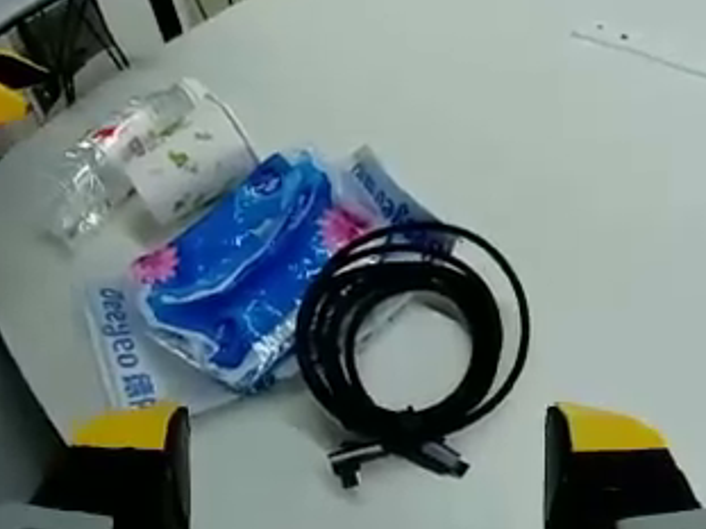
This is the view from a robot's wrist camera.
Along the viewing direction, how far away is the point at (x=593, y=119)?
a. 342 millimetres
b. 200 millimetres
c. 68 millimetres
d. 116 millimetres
a
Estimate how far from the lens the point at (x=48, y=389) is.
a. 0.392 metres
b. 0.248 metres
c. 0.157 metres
b
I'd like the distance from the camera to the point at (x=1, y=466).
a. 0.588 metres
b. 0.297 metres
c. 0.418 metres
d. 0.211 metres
d
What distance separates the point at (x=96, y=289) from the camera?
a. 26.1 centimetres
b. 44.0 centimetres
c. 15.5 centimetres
a
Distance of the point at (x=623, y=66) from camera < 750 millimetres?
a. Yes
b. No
a
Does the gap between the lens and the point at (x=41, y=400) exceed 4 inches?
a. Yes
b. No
a
